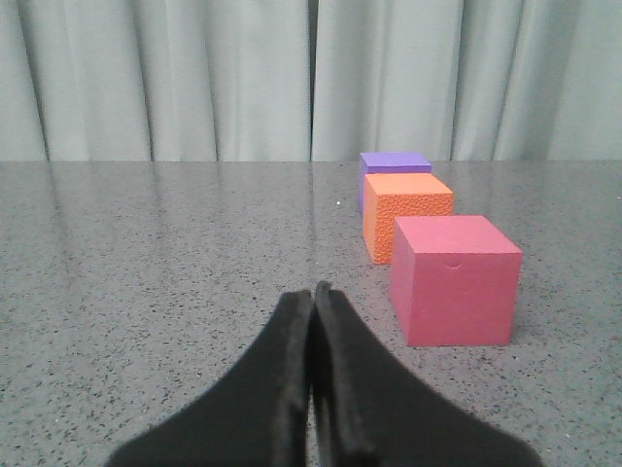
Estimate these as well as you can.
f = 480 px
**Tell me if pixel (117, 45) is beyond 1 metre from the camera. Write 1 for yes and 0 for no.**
0

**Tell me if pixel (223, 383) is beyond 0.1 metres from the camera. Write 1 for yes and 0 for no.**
0

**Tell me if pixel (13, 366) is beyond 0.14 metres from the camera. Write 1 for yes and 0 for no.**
1

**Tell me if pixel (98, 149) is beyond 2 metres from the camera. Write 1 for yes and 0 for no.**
0

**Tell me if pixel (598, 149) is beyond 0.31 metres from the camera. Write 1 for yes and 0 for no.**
1

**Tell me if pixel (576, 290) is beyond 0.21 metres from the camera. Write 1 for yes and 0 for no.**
1

